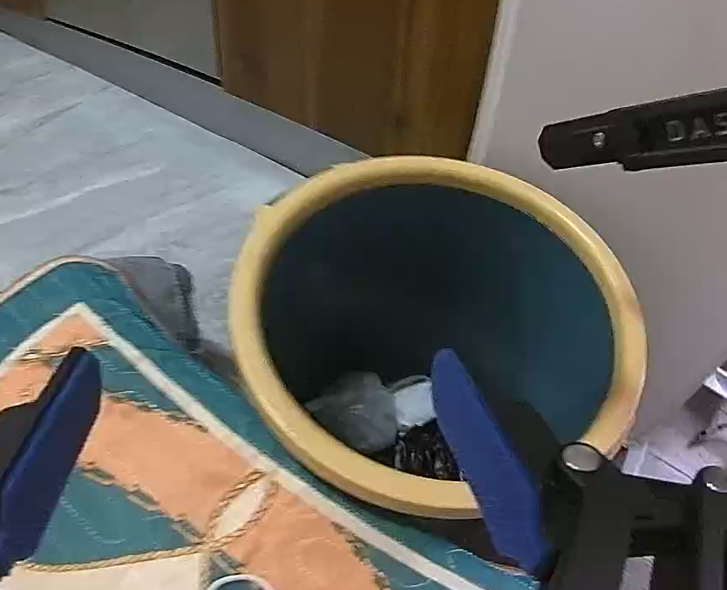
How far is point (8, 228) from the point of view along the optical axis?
637 millimetres

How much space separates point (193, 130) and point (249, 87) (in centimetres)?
18.2

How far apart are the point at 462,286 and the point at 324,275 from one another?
12.9cm

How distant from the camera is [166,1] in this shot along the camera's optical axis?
2.185 feet

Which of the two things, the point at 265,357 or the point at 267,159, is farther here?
the point at 267,159

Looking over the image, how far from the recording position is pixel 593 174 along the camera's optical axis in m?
0.381

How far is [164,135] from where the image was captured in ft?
2.652

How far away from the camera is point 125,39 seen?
0.788m

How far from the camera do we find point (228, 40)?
0.655 meters

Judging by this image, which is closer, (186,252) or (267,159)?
(186,252)

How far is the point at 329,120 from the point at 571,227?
0.397 meters

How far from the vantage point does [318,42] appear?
57.6 centimetres

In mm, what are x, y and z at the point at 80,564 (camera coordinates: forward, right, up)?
(208, -131, -141)

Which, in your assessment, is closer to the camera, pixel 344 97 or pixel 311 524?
pixel 311 524

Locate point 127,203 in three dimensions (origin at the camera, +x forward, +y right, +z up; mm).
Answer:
(698, -341, 130)

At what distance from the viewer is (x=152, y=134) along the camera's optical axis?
81.0 centimetres

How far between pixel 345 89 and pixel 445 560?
1.761 feet
